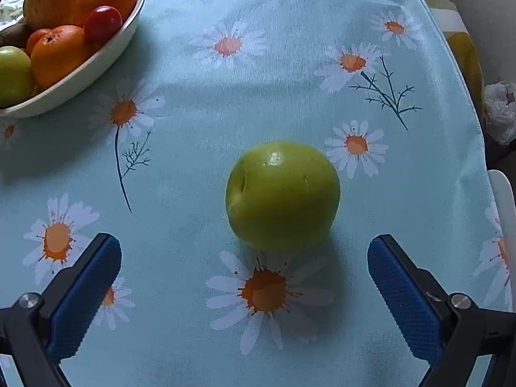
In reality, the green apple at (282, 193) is 5 cm wide.
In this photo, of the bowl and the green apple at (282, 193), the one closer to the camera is the green apple.
